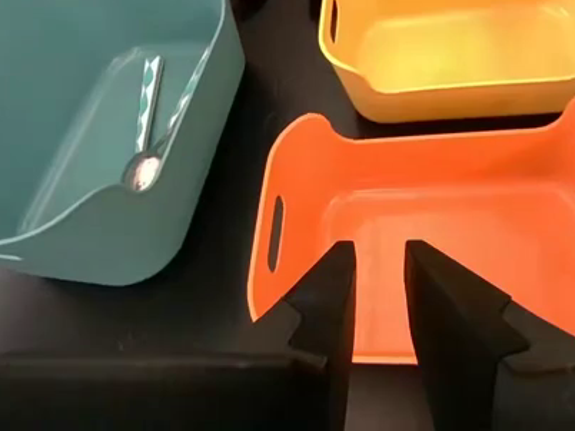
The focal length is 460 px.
sideways move to the orange bin near (519, 199): Right: 11.1 cm
depth of the orange bin near (519, 199): 30.5 cm
